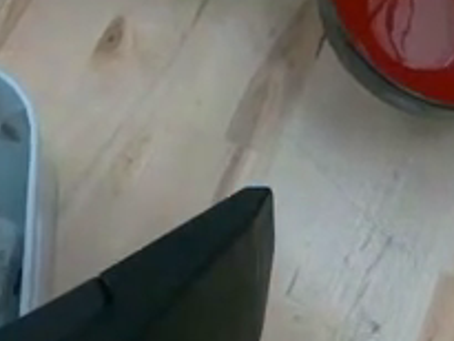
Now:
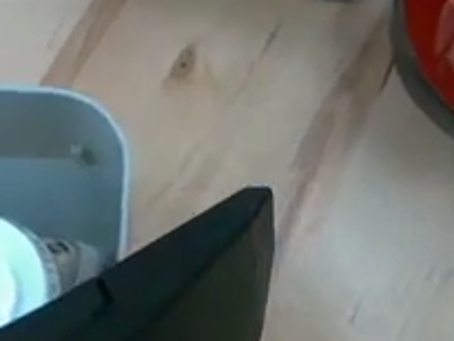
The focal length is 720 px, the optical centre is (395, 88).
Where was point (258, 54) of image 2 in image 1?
[188, 25]
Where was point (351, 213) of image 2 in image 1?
[286, 183]
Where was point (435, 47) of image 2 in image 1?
[365, 11]
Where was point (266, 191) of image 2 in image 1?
on the gripper
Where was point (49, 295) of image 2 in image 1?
out of view
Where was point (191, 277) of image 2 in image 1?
on the gripper
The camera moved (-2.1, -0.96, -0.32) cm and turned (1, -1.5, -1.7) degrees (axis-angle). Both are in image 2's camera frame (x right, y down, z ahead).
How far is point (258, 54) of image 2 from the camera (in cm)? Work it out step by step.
Same point in image 1: (188, 25)
Lens distortion: small
With the camera's turn undone = (188, 25) rotated by (-1, 1.5, 1.7) degrees = (210, 32)
Disparity in x = 210 - 258 = -48 px
Pixels from centre = 210 - 395 = -185 px
Depth = (focal length * move right - pixels from centre * move ahead) / disparity = (720 * (-2.1) - (-185) * (-0.32)) / (-48) = (-1512 - 59.2) / (-48) = -1571.2 / (-48) = 32.7 cm
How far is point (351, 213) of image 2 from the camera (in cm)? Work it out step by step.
Same point in image 1: (286, 183)
Lens distortion: small
With the camera's turn undone = (286, 183) rotated by (-1, 1.5, 1.7) degrees = (302, 192)
Disparity in x = 302 - 351 = -49 px
Pixels from centre = 302 - 395 = -93 px
Depth = (focal length * move right - pixels from centre * move ahead) / disparity = (720 * (-2.1) - (-93) * (-0.32)) / (-49) = (-1512 - 29.76) / (-49) = -1541.76 / (-49) = 31.5 cm
